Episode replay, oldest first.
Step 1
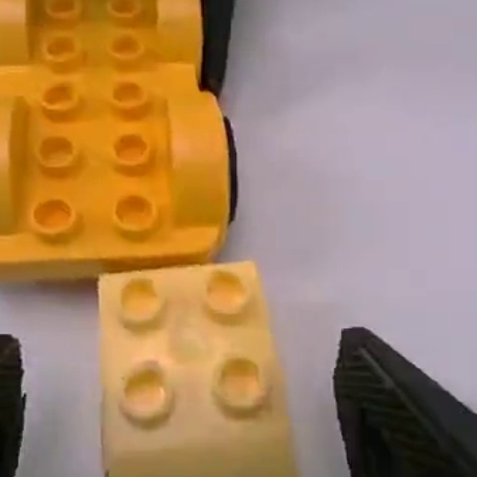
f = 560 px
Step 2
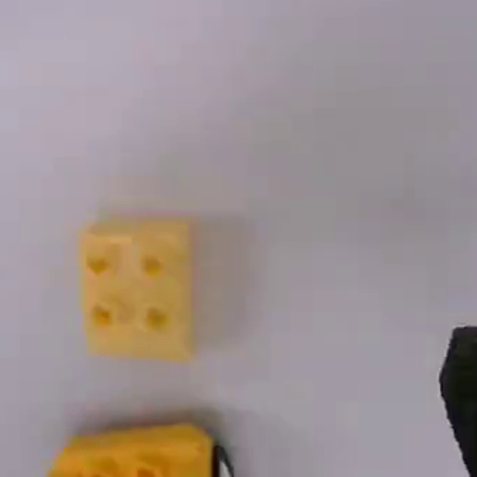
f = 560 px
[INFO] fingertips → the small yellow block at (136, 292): 76 millimetres.
